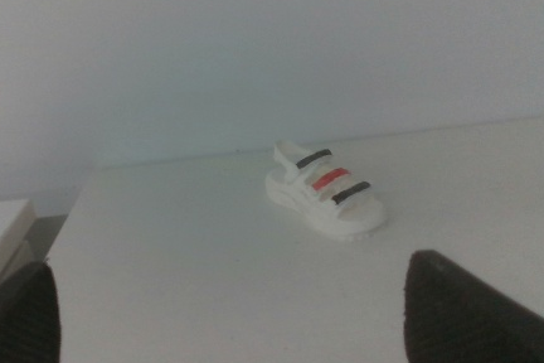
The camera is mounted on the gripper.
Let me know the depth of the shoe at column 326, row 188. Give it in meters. 0.474m
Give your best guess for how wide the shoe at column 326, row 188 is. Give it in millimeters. 54mm
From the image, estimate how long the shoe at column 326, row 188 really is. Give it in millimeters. 112mm
